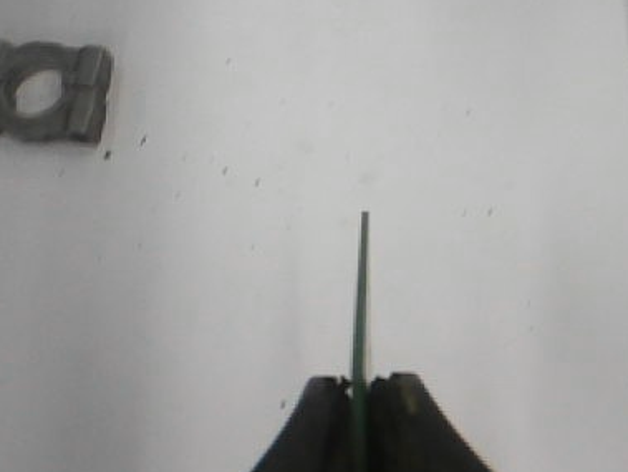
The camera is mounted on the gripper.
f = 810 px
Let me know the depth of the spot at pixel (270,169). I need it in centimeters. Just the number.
31.9
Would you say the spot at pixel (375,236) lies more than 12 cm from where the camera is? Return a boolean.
True
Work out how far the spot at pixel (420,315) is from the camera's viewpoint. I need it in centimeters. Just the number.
29.2
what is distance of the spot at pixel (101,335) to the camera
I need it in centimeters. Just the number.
30.5
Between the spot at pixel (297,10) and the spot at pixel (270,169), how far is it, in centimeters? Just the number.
7.2
